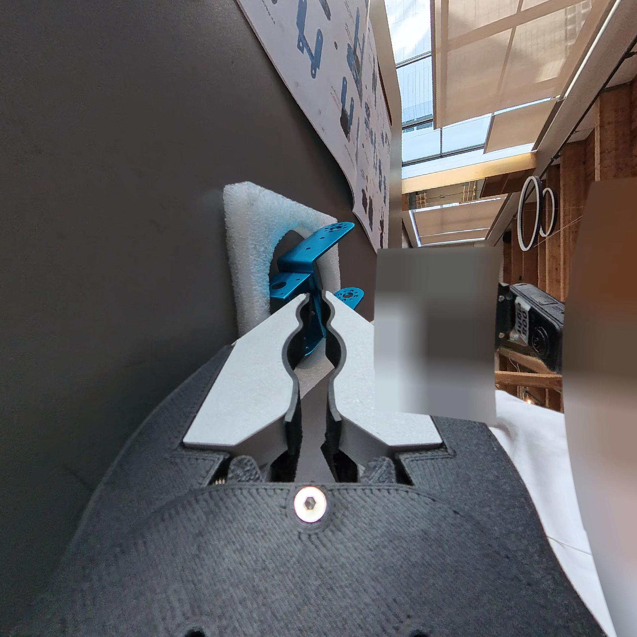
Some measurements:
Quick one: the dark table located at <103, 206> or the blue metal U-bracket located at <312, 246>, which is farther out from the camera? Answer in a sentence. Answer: Given the blue metal U-bracket located at <312, 246> and the dark table located at <103, 206>, the farther one from the lens is the blue metal U-bracket.
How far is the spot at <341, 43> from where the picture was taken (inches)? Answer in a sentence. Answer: The distance between the lens and the spot at <341, 43> is 9.3 inches.
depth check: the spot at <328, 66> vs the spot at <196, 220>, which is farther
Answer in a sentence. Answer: Depth comparison of the spot at <328, 66> and the spot at <196, 220>: the farther is the spot at <328, 66>.
